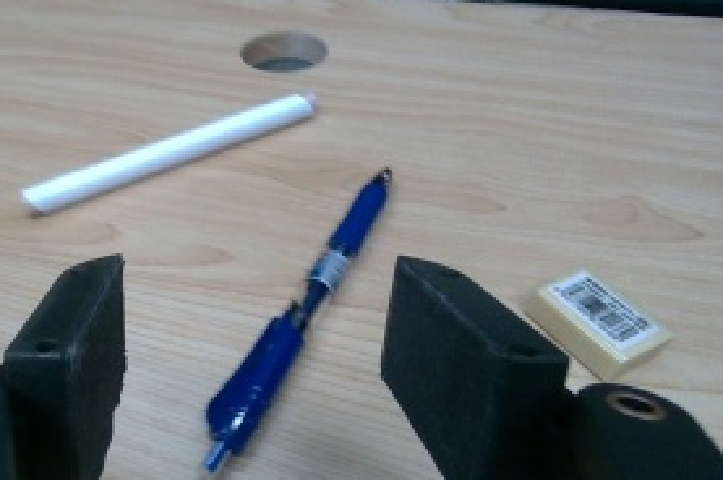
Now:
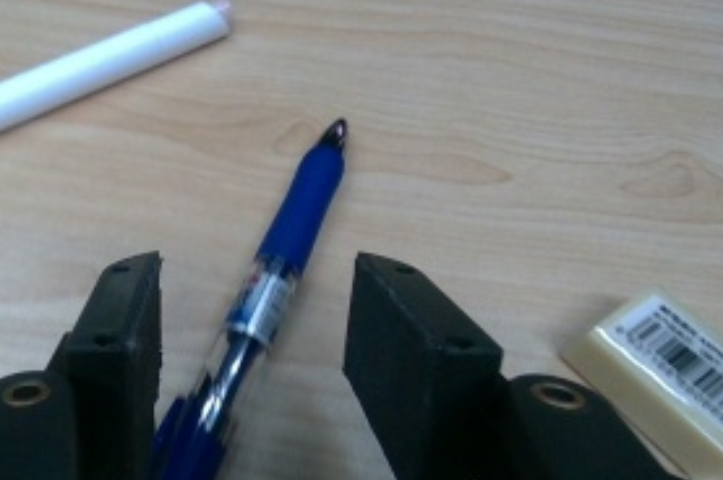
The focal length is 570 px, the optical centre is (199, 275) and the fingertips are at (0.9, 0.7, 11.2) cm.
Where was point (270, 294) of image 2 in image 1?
[334, 262]
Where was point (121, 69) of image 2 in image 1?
[240, 135]
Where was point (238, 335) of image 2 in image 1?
[314, 281]
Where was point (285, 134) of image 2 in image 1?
[350, 178]
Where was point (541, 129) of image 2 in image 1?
[531, 179]
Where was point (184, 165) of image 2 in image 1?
[281, 194]
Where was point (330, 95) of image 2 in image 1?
[382, 155]
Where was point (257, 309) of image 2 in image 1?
[326, 269]
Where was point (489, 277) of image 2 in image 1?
[482, 266]
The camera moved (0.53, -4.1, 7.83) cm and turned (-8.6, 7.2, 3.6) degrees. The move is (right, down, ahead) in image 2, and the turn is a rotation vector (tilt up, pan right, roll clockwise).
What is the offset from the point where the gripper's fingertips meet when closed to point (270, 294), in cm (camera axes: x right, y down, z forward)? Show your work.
Match in image 1: (334, 262)
Lens distortion: small
Without the rotation = (334, 262) rotated by (8.6, -7.2, -3.6) degrees = (258, 170)
Parallax in y = 170 - 294 = -124 px
Pixels from centre = 170 - 275 = -105 px
Depth = (focal length · move down - pixels from centre · move ahead) / parallax = (570 · (-4.1) - (-105) · 7.83) / (-124) = (-2337 - (-822.15)) / (-124) = -1514.85 / (-124) = 12.2 cm
Right of the camera = (x - centre x) · depth / focal length = (270 - 199) · 12.2 / 570 = 1.5 cm
Down from the camera = (y - centre y) · depth / focal length = (294 - 275) · 12.2 / 570 = 0.4 cm
Offset = (right, down, depth) - fingertips = (1.5, 0.4, 12.2) - (0.9, 0.7, 11.2) = (0.6, -0.3, 1.0) cm
Between the fingers? maybe
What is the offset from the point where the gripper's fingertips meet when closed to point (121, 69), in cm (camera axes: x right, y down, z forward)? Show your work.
Match in image 1: (240, 135)
Lens distortion: small
Without the rotation = (240, 135) rotated by (8.6, -7.2, -3.6) degrees = (156, 40)
Parallax in x = 156 - 121 = 35 px
Pixels from centre = 156 - 199 = -43 px
Depth = (focal length · move right - pixels from centre · move ahead) / parallax = (570 · 0.53 - (-43) · 7.83) / 35 = (302.1 - (-336.69)) / 35 = 638.79 / 35 = 18.3 cm
Right of the camera = (x - centre x) · depth / focal length = (121 - 199) · 18.3 / 570 = -2.5 cm
Down from the camera = (y - centre y) · depth / focal length = (69 - 275) · 18.3 / 570 = -6.6 cm
Offset = (right, down, depth) - fingertips = (-2.5, -6.6, 18.3) - (0.9, 0.7, 11.2) = (-3.4, -7.3, 7.1) cm
Between the fingers? no
